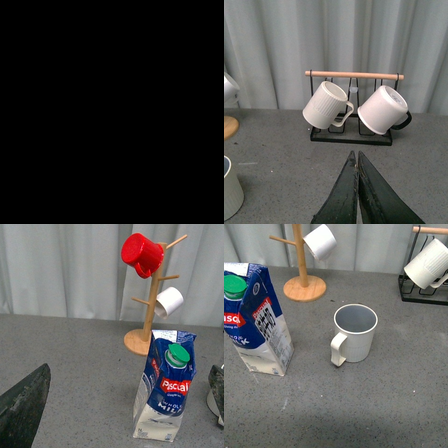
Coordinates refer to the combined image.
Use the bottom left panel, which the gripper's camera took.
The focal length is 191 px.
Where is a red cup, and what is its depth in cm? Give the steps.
Pixel: (142, 248)
Opposite edges: (126, 239), (158, 268)
Apparent size = sqrt((158 - 126)**2 + (268 - 239)**2) = 43 px
Physical size ~ 9.3 cm
Distance from the camera = focal length * physical size / apparent size = 191 * 9.3 / 43 = 41.3 cm
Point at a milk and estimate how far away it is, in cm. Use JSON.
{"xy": [163, 386], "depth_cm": 25.1}
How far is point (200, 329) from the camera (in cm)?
68.7
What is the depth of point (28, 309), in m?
0.70
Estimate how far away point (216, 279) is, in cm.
61.4
